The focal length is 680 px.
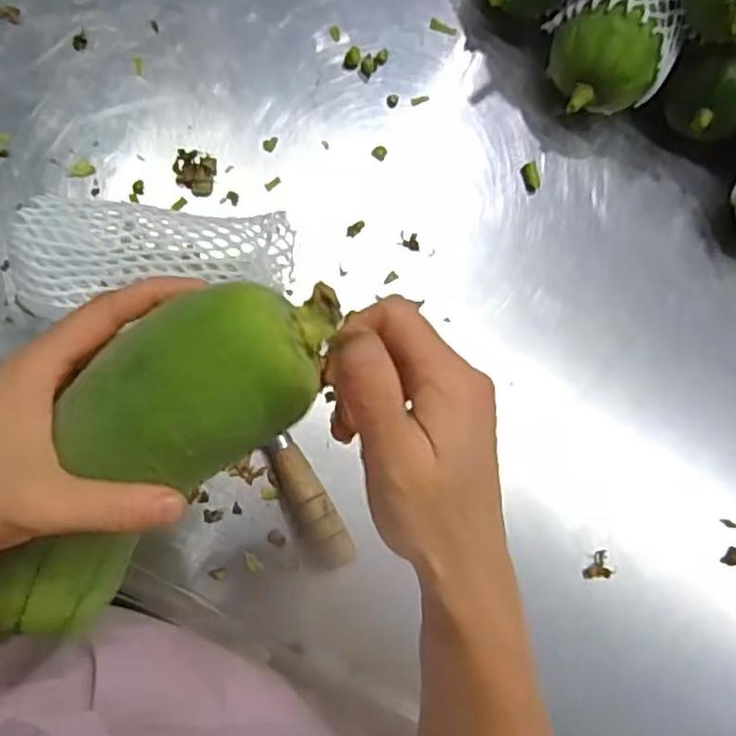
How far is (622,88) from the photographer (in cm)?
51.7

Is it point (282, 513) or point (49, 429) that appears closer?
point (49, 429)

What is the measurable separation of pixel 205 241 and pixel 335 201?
0.116 meters

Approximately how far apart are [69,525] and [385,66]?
1.401ft

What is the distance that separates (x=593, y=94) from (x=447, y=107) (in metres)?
0.102

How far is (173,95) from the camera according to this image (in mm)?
501

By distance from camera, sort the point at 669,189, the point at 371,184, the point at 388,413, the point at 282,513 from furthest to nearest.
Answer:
the point at 669,189
the point at 371,184
the point at 282,513
the point at 388,413

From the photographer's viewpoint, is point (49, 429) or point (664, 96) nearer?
point (49, 429)

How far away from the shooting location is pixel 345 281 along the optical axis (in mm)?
503

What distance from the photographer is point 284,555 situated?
0.454m

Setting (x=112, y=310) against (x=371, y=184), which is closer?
(x=112, y=310)

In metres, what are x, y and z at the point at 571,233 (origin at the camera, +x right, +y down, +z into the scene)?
(0.150, -0.098, 0.543)

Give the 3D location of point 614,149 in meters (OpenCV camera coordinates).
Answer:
(0.187, -0.166, 0.570)

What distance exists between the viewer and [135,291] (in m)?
0.273

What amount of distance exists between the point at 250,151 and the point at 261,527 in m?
0.271

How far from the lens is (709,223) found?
0.576 meters

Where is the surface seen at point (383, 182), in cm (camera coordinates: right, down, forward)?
(0.8, -13.4, 52.0)

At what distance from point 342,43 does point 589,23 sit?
0.172 metres

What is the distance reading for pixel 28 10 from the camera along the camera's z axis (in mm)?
492

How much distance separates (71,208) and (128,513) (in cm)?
22.6

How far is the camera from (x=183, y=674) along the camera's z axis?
34.2 centimetres

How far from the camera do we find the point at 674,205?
568mm

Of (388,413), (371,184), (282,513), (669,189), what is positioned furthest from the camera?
(669,189)
